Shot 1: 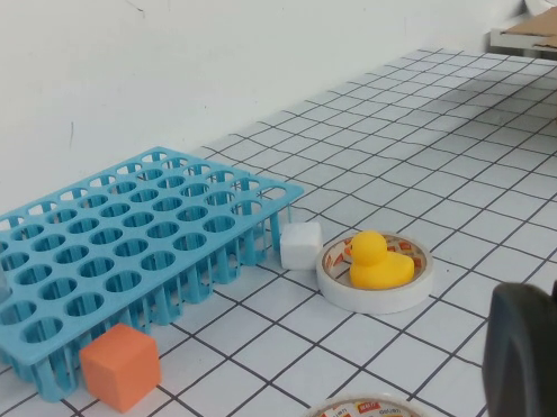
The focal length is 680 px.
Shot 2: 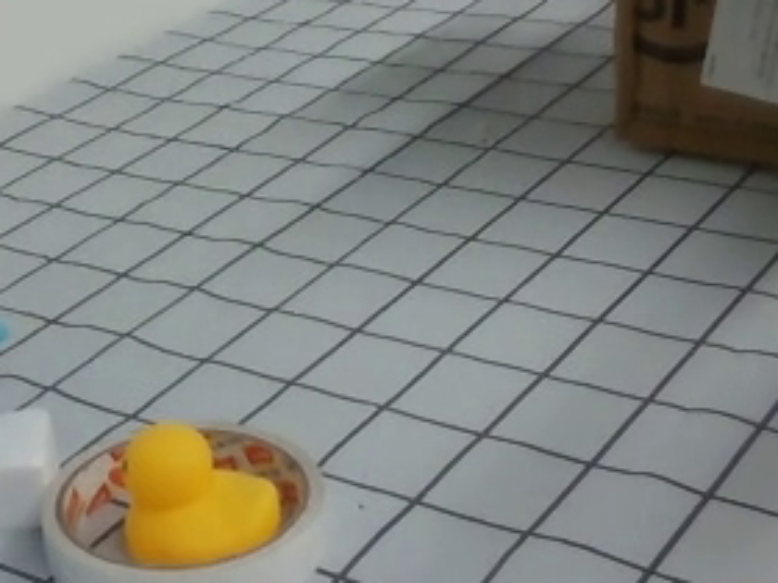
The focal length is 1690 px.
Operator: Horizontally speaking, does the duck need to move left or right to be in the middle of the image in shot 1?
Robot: left
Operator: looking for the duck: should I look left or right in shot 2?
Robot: left
